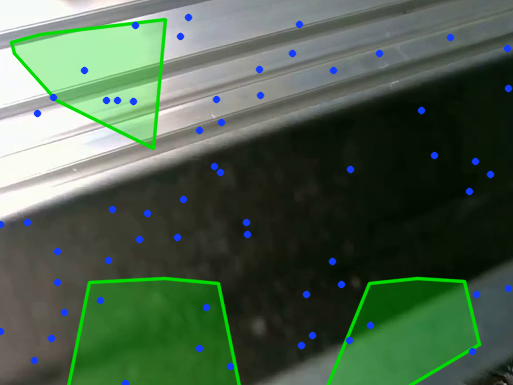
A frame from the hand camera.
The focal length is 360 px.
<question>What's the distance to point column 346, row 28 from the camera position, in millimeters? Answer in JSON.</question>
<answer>{"answer_mm": 212}</answer>
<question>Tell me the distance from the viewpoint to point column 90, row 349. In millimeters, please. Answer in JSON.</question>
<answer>{"answer_mm": 160}</answer>
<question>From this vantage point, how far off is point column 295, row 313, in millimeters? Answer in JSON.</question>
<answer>{"answer_mm": 169}</answer>
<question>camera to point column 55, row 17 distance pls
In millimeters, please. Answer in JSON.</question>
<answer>{"answer_mm": 191}</answer>
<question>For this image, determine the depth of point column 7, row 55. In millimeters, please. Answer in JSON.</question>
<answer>{"answer_mm": 183}</answer>
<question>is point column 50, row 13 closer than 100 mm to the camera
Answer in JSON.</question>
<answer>{"answer": false}</answer>
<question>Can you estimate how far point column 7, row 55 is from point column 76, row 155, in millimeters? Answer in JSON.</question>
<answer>{"answer_mm": 65}</answer>
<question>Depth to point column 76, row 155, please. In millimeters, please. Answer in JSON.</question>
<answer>{"answer_mm": 177}</answer>
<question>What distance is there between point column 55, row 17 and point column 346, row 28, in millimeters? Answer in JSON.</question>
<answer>{"answer_mm": 163}</answer>
